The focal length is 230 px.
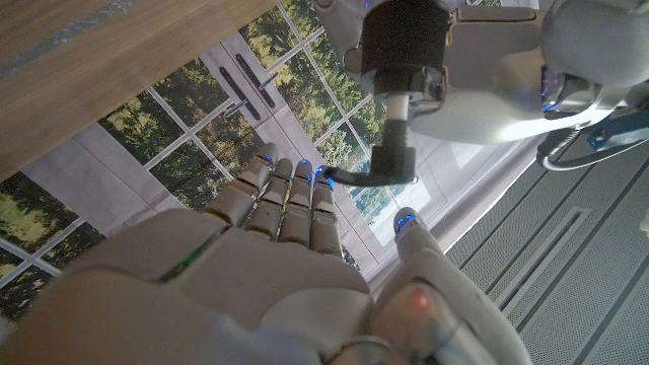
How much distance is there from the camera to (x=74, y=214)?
46.0 centimetres

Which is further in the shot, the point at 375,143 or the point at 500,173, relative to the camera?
the point at 500,173

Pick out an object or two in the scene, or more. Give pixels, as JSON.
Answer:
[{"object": "black pump nozzle", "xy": [395, 172]}]

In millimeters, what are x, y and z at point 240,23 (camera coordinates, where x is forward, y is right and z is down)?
(474, -183, -322)

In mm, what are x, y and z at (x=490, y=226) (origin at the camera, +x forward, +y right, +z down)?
(1521, 1083, 222)

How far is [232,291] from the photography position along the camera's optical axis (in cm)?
5.8

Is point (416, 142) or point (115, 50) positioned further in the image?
point (416, 142)

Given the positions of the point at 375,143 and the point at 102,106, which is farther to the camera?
the point at 375,143

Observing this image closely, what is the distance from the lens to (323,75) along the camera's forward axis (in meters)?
0.583

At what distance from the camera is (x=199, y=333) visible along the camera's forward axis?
49 mm

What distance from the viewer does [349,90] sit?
615mm

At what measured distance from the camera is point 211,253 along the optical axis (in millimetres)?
64

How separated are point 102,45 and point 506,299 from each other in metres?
1.704

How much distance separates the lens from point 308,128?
594mm

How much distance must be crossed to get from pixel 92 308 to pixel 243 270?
0.097 ft

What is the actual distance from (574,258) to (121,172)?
191.1cm

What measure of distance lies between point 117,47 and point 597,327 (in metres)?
1.811

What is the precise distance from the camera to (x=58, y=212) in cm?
45.1
